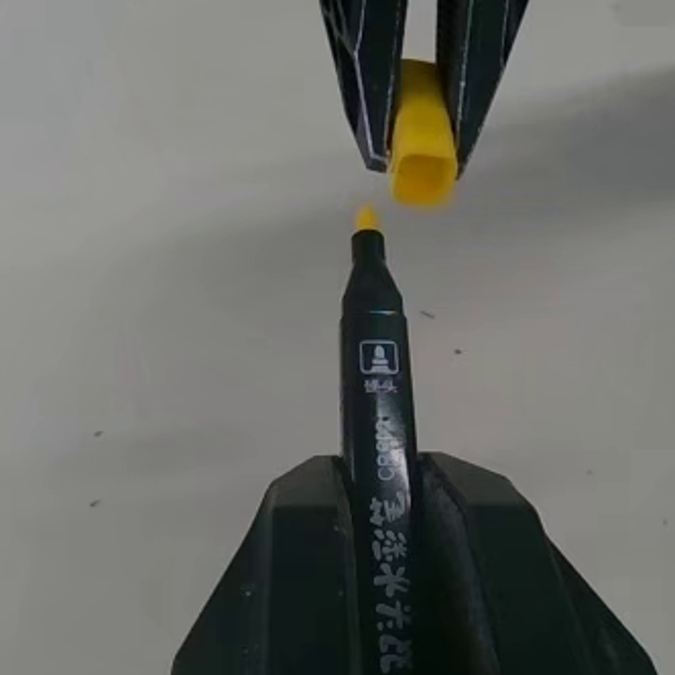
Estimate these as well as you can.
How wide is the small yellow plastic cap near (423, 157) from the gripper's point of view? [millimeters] 10
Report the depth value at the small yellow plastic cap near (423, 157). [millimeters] 136
